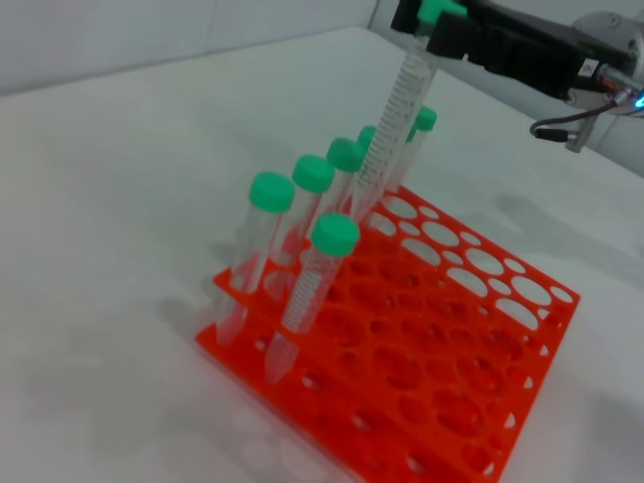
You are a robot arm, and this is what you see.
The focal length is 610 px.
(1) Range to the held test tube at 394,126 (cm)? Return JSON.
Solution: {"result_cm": 34.9}
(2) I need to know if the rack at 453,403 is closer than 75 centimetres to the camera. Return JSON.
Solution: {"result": true}
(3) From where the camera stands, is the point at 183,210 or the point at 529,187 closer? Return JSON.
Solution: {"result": "point at 183,210"}
